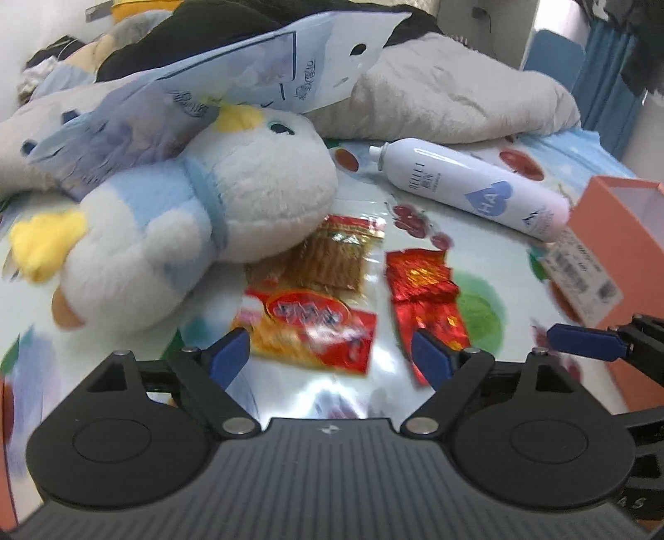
does the pale blue bag at x=249, y=79 sit further than 10 inches away from the lens
Reply YES or NO. Answer: NO
With the orange-red packet at x=316, y=328 as zero, what's the depth of the white spray bottle at x=469, y=191 in inches? Reply in plain English. Answer: Along the optical axis, the white spray bottle at x=469, y=191 lies beyond the orange-red packet at x=316, y=328 by 3.4 inches.
Which is farther out, the point at x=108, y=415 or the shiny red foil packet at x=423, y=291? Reply in plain English. Answer: In terms of distance to the camera, between the point at x=108, y=415 and the shiny red foil packet at x=423, y=291 the larger belongs to the shiny red foil packet at x=423, y=291.
